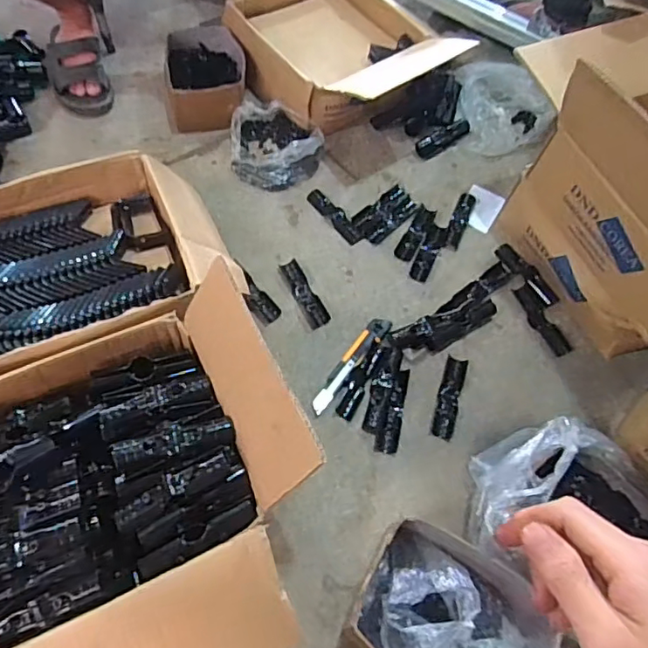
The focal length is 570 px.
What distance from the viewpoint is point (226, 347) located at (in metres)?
0.655

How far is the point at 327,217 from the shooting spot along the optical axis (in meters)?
1.009

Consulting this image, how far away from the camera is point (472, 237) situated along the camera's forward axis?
102.8 cm

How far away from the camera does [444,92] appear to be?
1125mm

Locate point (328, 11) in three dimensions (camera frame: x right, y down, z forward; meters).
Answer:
(0.010, -0.667, 1.155)

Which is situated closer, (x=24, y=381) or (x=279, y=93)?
(x=24, y=381)

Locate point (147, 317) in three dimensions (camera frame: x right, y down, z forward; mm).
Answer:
(-237, -11, 749)

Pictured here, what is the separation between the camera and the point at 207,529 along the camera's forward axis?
0.635 metres

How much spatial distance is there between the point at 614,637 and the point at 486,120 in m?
0.975

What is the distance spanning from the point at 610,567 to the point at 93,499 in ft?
1.740

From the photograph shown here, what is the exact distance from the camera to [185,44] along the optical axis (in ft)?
3.620

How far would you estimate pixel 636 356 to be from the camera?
0.997 metres

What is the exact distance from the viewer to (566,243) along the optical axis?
874 mm

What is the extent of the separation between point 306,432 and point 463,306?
1.495ft

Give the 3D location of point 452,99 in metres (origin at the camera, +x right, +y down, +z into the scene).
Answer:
(0.260, -0.456, 1.128)

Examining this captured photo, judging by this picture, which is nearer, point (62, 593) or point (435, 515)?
point (62, 593)

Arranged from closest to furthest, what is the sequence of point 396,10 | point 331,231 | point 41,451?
point 41,451, point 331,231, point 396,10

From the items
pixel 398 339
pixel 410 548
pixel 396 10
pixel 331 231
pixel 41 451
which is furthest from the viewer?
pixel 396 10

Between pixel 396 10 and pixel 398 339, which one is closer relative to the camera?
pixel 398 339

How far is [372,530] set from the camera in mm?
794

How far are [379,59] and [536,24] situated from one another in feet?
0.980

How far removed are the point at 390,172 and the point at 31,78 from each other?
745mm

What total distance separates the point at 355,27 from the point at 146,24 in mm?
484
